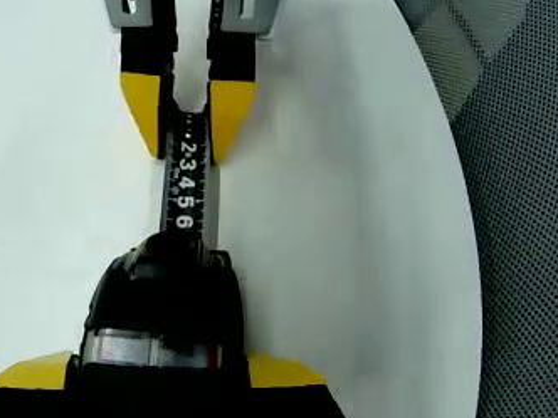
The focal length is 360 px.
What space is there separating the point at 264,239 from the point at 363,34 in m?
0.172

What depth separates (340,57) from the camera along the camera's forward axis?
22.7cm

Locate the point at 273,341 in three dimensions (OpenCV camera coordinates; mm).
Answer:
(0, 62, 160)

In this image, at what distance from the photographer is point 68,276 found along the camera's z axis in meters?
0.153

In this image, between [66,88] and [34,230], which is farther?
[66,88]

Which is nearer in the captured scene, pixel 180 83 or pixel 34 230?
pixel 34 230

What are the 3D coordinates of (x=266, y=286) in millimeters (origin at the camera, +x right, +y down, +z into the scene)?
(-5, 37, 169)

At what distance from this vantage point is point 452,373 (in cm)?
16.7

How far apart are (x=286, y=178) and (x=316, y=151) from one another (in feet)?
0.082

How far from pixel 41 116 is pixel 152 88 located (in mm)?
90

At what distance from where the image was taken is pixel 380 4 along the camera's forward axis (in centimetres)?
25.9

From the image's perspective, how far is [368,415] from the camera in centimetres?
15.4

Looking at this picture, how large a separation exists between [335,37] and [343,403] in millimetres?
227

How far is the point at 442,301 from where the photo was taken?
18.0 cm

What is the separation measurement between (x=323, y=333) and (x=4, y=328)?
16.2cm

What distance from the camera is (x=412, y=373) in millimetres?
164

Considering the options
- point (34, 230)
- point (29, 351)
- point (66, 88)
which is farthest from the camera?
point (66, 88)

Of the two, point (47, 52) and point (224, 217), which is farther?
point (47, 52)

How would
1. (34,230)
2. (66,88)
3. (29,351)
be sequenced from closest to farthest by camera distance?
(29,351) → (34,230) → (66,88)

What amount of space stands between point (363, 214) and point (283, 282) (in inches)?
2.25

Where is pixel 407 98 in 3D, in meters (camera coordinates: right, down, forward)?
(0.091, -0.071, 0.223)

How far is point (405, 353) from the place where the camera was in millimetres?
167

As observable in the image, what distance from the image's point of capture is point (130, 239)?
16.5 cm
